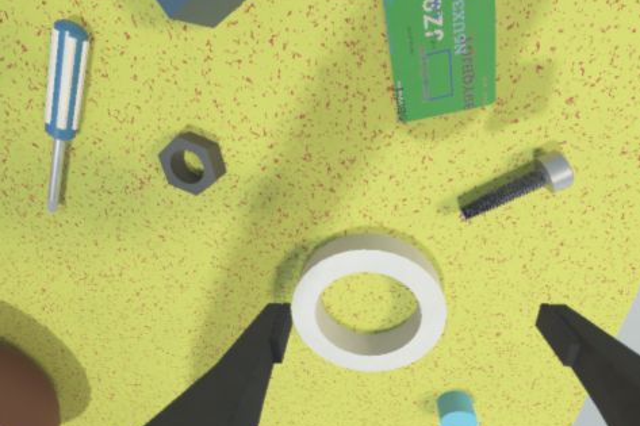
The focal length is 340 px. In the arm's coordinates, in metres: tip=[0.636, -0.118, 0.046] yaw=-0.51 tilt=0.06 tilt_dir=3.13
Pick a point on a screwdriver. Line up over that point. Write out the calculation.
Screwdriver: pixel (64, 95)
Going straight down, the gripper lands at: (395, 184)
Offset right in the picture: about -0.192 m
Offset up in the picture: about 0.056 m
Picture right, in the arm's axes = (cos(yaw), sin(yaw)) = (cos(-0.51), sin(-0.51)) = (0.873, -0.488)
Picture up, in the arm's axes = (-sin(yaw), cos(yaw)) = (0.488, 0.873)
Move = offset right * picture right + offset up * picture up = -0.192 * (0.873, -0.488) + 0.056 * (0.488, 0.873) = (-0.140, 0.143) m
Goal = tip + move = (0.636, -0.118) + (-0.140, 0.143) = (0.496, 0.025) m
Distance to move = sqrt((-0.140)^2 + 0.143^2) = 0.200 m
Lined up before the move (within 0.02 m)? 0.200 >= 0.02, so no
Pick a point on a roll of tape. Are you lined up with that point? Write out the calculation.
Roll of tape: pixel (359, 344)
Going straight down, the gripper lands at: (395, 184)
Offset right in the picture: about -0.023 m
Offset up in the picture: about -0.126 m
Picture right, in the arm's axes = (cos(yaw), sin(yaw)) = (cos(-0.51), sin(-0.51)) = (0.873, -0.488)
Picture up, in the arm's axes = (-sin(yaw), cos(yaw)) = (0.488, 0.873)
Move = offset right * picture right + offset up * picture up = -0.023 * (0.873, -0.488) + (-0.126) * (0.488, 0.873) = (-0.082, -0.099) m
Goal = tip + move = (0.636, -0.118) + (-0.082, -0.099) = (0.554, -0.217) m
Distance to move = sqrt((-0.082)^2 + (-0.099)^2) = 0.129 m
Lined up (within 0.02 m)? 0.129 >= 0.02, so no
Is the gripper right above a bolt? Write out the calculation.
Bolt: pixel (545, 175)
Going straight down, the gripper lands at: (395, 184)
Offset right in the picture: about 0.082 m
Offset up in the picture: about 0.011 m
Picture right, in the arm's axes = (cos(yaw), sin(yaw)) = (cos(-0.51), sin(-0.51)) = (0.873, -0.488)
Picture up, in the arm's axes = (-sin(yaw), cos(yaw)) = (0.488, 0.873)
Move = offset right * picture right + offset up * picture up = 0.082 * (0.873, -0.488) + 0.011 * (0.488, 0.873) = (0.077, -0.030) m
Goal = tip + move = (0.636, -0.118) + (0.077, -0.030) = (0.713, -0.148) m
Distance to move = sqrt(0.077^2 + (-0.030)^2) = 0.083 m
Lined up (within 0.02 m)? 0.083 >= 0.02, so no
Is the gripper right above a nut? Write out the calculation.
Nut: pixel (180, 168)
Going straight down, the gripper lands at: (395, 184)
Offset right in the picture: about -0.138 m
Offset up in the picture: about 0.012 m
Picture right, in the arm's axes = (cos(yaw), sin(yaw)) = (cos(-0.51), sin(-0.51)) = (0.873, -0.488)
Picture up, in the arm's axes = (-sin(yaw), cos(yaw)) = (0.488, 0.873)
Move = offset right * picture right + offset up * picture up = -0.138 * (0.873, -0.488) + 0.012 * (0.488, 0.873) = (-0.115, 0.078) m
Goal = tip + move = (0.636, -0.118) + (-0.115, 0.078) = (0.521, -0.040) m
Distance to move = sqrt((-0.115)^2 + 0.078^2) = 0.139 m
Lined up (within 0.02 m)? 0.139 >= 0.02, so no
